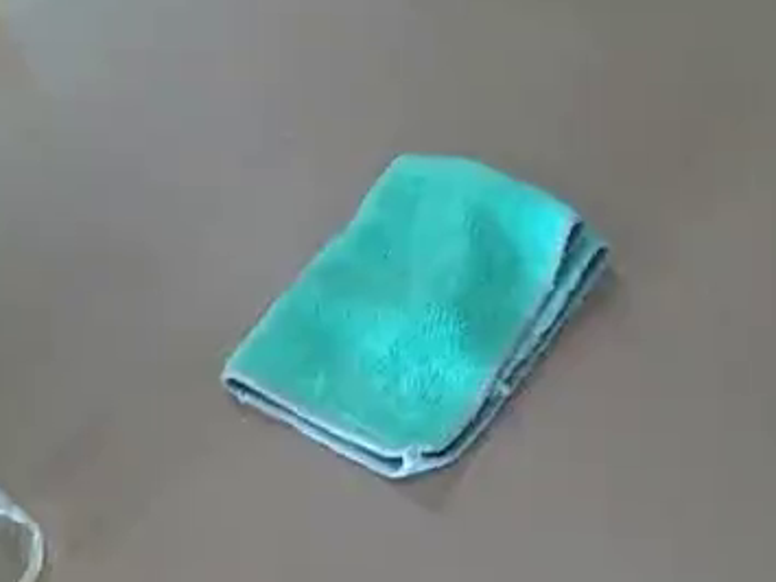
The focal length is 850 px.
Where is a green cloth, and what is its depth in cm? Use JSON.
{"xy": [414, 322], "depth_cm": 36.1}
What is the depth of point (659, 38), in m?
0.465
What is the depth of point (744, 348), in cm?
33.6
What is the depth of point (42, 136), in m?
0.533
